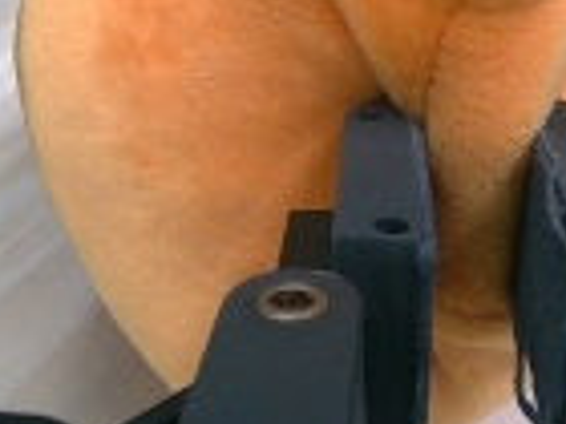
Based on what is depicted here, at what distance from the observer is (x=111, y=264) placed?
0.399 ft

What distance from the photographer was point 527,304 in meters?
0.09

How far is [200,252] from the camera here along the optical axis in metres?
0.11

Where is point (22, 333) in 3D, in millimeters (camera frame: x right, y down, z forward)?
(-50, 23, 181)

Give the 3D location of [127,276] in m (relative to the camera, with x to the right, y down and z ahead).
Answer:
(-0.020, 0.008, 0.121)

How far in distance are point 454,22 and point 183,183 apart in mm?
40

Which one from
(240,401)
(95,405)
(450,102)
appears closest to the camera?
(240,401)

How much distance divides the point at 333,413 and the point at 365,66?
0.157ft

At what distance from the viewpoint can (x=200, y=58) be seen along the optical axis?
0.10 m

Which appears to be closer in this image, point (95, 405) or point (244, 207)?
point (244, 207)

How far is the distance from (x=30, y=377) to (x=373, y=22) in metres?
0.11

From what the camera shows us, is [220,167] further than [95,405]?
No

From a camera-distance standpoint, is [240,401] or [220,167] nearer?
[240,401]

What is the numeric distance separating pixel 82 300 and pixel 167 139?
8.6cm

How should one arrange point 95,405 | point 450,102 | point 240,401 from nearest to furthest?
1. point 240,401
2. point 450,102
3. point 95,405

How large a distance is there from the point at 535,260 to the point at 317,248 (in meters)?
0.02

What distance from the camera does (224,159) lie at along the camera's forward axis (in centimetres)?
10.7

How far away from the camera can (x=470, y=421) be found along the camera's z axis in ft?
0.39

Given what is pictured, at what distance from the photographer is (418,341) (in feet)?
0.26

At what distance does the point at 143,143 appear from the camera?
0.11 meters

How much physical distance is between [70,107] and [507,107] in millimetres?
53

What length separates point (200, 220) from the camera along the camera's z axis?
112mm

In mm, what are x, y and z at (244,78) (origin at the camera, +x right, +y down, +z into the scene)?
(-4, -15, 100)
